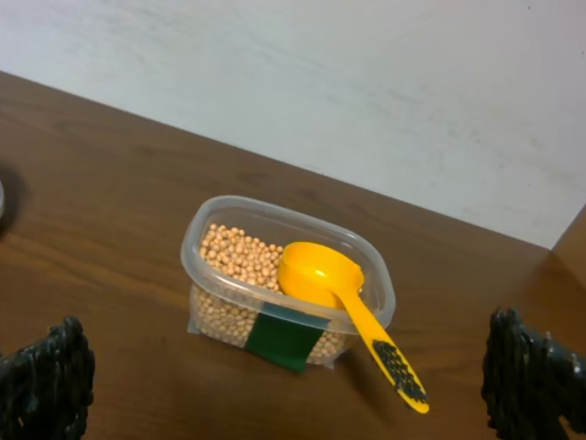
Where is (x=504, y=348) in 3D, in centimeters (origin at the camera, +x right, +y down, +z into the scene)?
(4.5, 2.8, 8.6)

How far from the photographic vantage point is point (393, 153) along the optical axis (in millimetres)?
615

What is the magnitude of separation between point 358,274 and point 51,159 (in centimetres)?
34.9

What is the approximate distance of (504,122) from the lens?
1.958ft

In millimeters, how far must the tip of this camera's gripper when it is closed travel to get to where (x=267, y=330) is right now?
185

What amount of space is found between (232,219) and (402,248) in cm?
26.8

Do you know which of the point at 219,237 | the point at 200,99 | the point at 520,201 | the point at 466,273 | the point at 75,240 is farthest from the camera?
the point at 520,201

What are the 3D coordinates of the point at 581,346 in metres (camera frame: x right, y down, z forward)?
(0.332, 0.145, 0.463)

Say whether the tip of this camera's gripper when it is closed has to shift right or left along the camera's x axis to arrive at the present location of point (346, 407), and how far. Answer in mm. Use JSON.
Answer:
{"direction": "right", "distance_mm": 41}

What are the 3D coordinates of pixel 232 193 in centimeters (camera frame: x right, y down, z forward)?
(-7.4, -3.2, 48.3)

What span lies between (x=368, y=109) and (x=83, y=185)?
392 millimetres

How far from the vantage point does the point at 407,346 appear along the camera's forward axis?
0.36 meters

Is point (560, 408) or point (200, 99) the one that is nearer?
point (560, 408)

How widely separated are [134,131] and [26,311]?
33.3 centimetres

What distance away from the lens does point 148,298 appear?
0.31 metres

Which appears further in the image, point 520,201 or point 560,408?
point 520,201

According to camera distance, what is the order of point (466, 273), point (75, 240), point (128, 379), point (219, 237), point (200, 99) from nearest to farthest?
point (128, 379)
point (219, 237)
point (75, 240)
point (466, 273)
point (200, 99)

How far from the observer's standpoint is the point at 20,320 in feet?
0.84

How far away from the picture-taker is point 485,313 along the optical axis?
1.493ft

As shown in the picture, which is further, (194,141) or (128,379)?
(194,141)

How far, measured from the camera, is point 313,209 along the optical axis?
20.45 inches

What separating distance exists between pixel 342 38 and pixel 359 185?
0.722 ft

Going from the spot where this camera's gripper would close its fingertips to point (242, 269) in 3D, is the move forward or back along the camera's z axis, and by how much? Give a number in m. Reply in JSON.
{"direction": "forward", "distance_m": 0.197}

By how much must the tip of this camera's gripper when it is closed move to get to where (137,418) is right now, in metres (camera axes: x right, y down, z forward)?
(-0.089, 0.083, 0.135)

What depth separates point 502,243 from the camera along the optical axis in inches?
25.24

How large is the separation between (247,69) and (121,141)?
0.643 feet

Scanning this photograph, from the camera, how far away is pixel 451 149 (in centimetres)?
61.5
